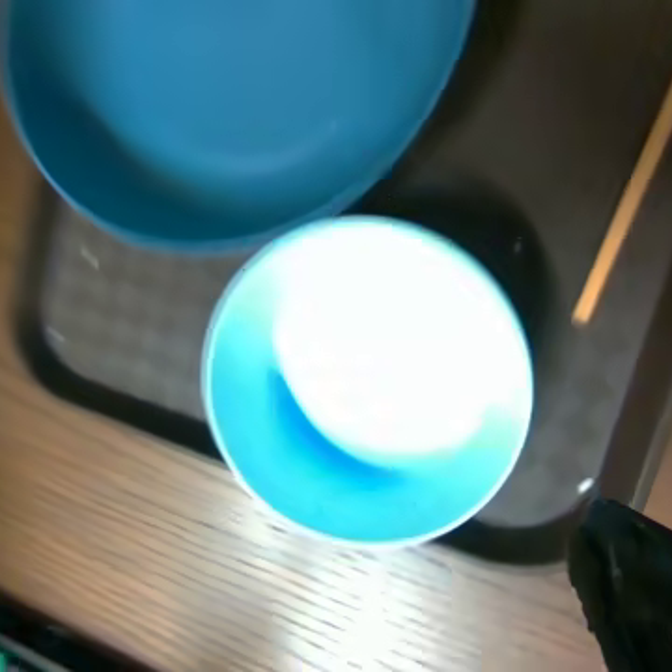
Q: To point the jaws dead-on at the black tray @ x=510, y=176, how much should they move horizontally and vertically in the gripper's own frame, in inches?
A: right by 3.8; up by 1.1
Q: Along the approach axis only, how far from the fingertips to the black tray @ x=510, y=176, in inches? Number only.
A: 7.0
